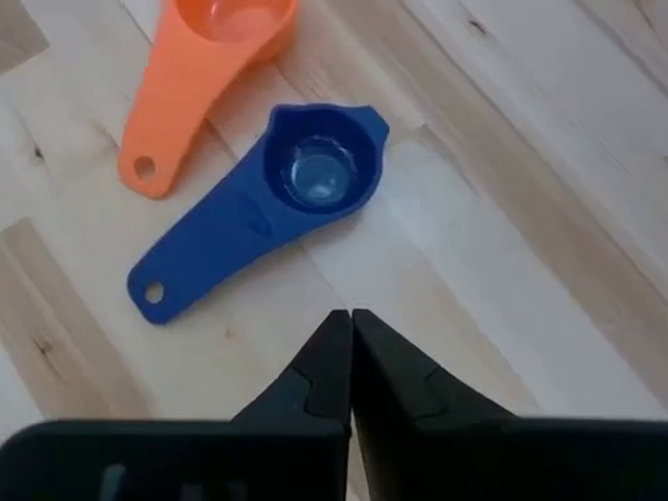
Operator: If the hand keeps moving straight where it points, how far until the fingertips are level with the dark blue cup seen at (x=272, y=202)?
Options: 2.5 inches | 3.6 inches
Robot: 3.6 inches
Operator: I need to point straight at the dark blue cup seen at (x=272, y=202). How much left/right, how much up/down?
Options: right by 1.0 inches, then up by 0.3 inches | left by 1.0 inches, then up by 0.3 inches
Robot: left by 1.0 inches, then up by 0.3 inches
